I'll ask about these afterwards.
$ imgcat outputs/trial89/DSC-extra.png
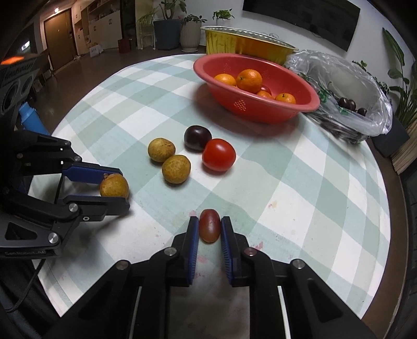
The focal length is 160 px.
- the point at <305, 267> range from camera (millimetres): 61
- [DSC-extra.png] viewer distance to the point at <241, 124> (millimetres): 204
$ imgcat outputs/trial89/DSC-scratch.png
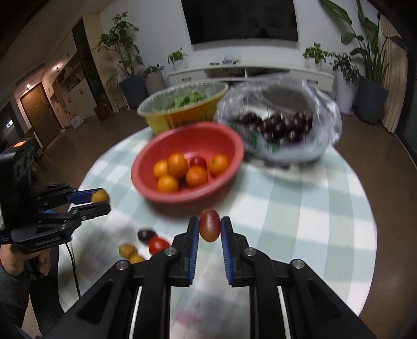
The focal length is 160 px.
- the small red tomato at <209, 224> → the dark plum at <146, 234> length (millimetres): 138
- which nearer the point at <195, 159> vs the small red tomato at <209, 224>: small red tomato at <209, 224>
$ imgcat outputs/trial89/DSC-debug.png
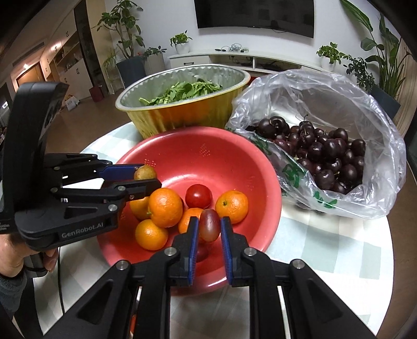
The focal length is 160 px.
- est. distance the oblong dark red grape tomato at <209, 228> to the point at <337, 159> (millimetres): 201
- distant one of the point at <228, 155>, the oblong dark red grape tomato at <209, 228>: point at <228, 155>
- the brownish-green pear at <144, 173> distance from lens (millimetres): 162
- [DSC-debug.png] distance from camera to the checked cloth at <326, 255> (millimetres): 140
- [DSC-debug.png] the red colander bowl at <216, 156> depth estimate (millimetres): 210
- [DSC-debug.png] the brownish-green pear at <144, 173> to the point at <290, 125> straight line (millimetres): 269
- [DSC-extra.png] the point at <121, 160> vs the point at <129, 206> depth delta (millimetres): 40
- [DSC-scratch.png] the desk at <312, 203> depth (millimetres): 218
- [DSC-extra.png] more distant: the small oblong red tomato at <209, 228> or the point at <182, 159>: point at <182, 159>
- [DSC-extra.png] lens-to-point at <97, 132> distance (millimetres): 179
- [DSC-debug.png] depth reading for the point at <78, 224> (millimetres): 73
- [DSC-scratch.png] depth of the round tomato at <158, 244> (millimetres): 192
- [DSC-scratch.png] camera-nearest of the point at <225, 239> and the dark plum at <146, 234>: point at <225, 239>
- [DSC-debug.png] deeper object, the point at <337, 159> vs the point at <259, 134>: point at <259, 134>
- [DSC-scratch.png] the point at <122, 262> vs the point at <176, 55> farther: point at <176, 55>
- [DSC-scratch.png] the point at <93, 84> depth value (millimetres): 2091
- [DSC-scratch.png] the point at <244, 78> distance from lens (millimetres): 1554
